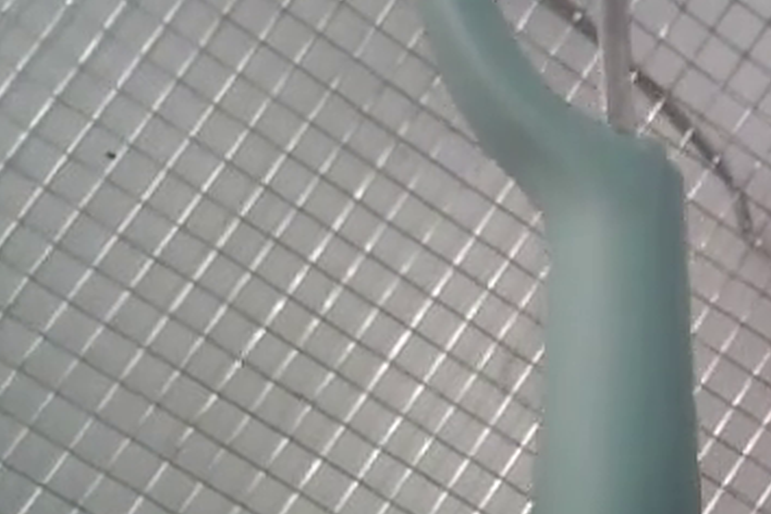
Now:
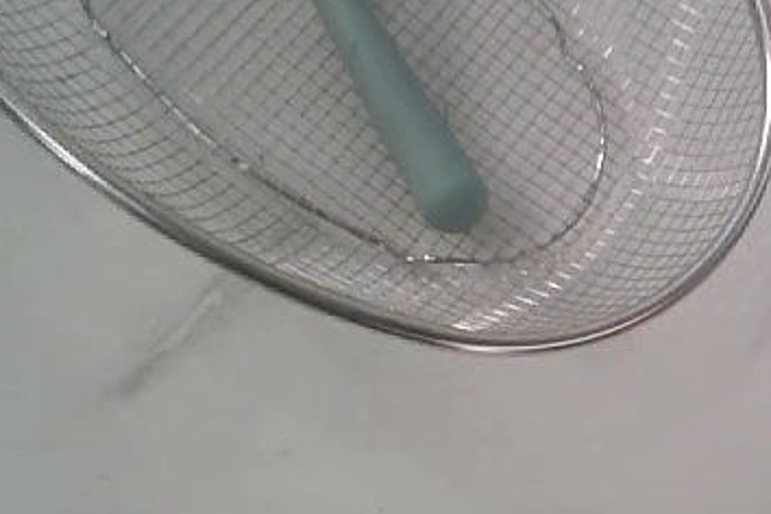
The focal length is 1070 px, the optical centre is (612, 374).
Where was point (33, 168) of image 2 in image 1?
out of view
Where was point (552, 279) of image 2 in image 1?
out of view
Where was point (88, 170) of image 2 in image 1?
out of view
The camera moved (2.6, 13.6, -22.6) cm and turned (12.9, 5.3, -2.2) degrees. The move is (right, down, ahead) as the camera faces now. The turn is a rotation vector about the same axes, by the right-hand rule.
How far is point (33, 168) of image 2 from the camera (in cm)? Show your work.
In image 1: out of view, so can't triangulate
Depth by eye: about 35.9 cm
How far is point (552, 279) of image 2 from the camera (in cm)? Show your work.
In image 1: out of view, so can't triangulate
Depth by eye: about 39.2 cm
